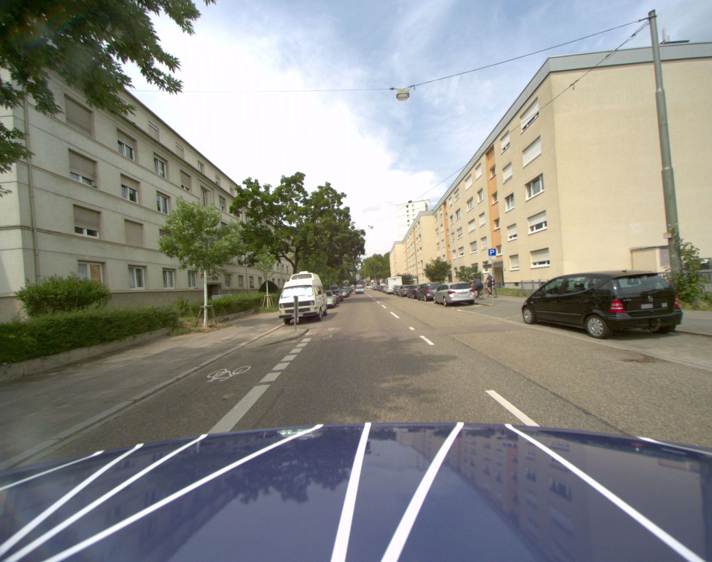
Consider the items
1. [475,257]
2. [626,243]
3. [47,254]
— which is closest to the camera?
[47,254]

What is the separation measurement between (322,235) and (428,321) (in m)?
18.0

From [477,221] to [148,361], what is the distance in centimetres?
3345

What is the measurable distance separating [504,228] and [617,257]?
31.7 ft

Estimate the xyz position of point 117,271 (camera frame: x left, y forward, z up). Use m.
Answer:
(14.84, 17.83, 0.56)

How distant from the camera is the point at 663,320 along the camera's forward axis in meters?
5.44

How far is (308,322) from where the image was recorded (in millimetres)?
14471

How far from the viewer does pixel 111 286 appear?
17273 mm

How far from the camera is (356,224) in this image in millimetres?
26070

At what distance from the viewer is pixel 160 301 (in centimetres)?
2124

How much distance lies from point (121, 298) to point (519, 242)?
98.1 feet

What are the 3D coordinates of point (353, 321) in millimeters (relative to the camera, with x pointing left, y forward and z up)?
(76, 12935, -1945)

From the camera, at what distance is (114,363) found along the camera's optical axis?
788 centimetres

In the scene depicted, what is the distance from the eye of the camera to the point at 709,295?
8.13 metres

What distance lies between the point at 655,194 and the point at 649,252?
4396 millimetres

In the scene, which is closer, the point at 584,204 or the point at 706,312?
the point at 706,312

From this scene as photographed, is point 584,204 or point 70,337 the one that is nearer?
point 70,337

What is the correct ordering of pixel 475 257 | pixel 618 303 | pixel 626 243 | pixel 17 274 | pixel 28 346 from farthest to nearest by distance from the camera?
pixel 475 257, pixel 626 243, pixel 17 274, pixel 28 346, pixel 618 303

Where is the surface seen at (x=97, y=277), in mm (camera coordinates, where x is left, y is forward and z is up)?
(15113, 16831, 185)

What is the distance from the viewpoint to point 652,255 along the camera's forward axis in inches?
633

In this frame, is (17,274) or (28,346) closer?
(28,346)

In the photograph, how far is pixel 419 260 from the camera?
62284mm

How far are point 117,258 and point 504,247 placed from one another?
30.7 metres
